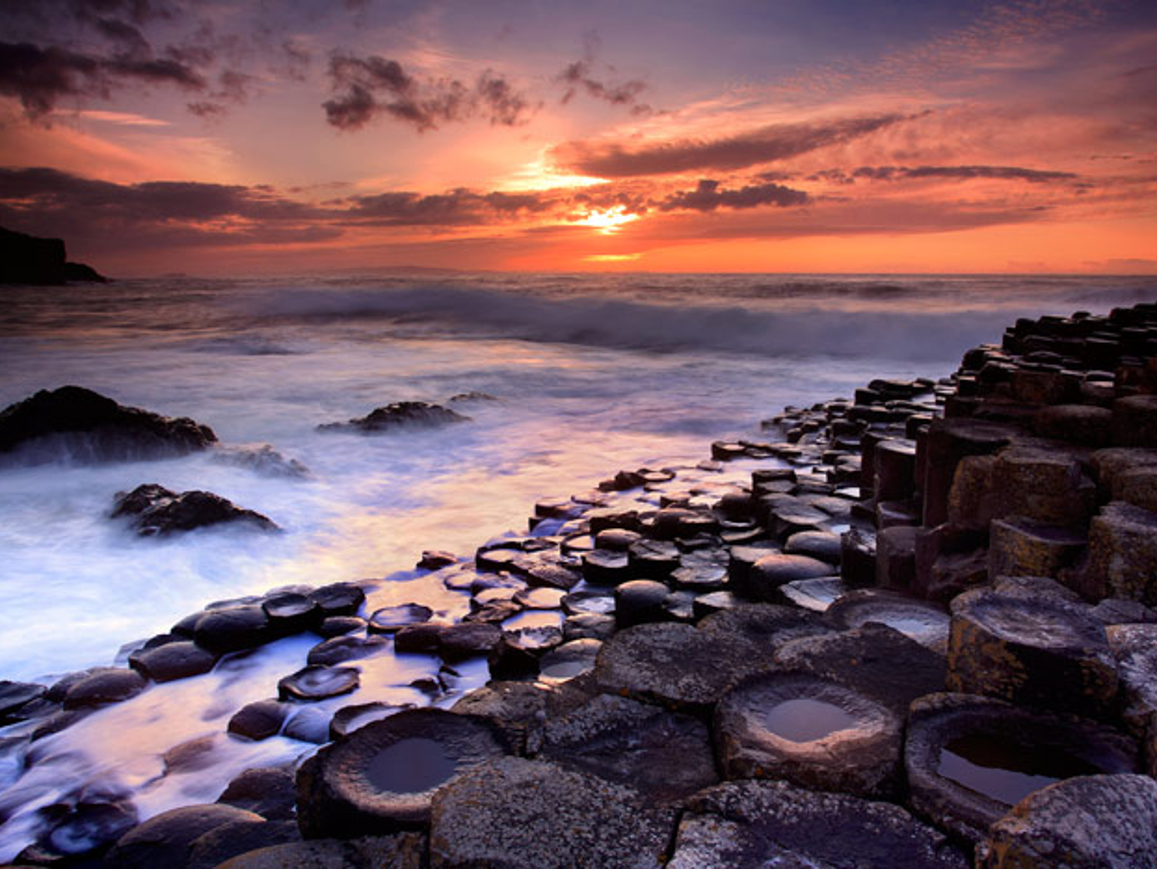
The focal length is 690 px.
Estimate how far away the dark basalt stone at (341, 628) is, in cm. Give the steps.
Opposite edges: (316, 632), (366, 622)
Real size ≈ 31.8 cm
Size in the image = √((366 − 316)² + (632 − 622)²) = 51 px
Distance = focal length × real size / size in the image = 690 × 31.8 / 51 = 430.2 cm
